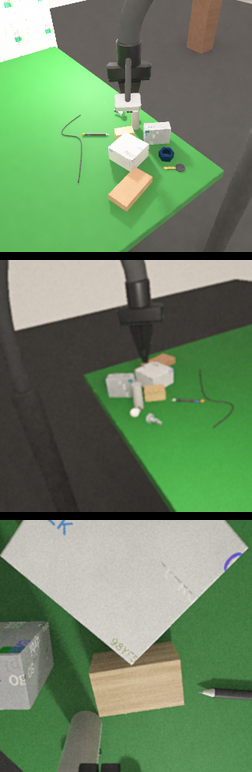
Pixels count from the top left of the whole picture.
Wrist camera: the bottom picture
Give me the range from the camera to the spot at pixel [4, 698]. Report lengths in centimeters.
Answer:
approximately 15.2 centimeters
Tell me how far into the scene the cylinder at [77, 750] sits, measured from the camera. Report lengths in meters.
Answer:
approximately 0.182 meters
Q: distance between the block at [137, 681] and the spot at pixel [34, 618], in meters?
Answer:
approximately 0.084 meters
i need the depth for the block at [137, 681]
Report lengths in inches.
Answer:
approximately 7.1 inches
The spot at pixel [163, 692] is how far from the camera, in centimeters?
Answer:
approximately 18.4 centimeters
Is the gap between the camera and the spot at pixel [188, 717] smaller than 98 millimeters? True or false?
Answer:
false
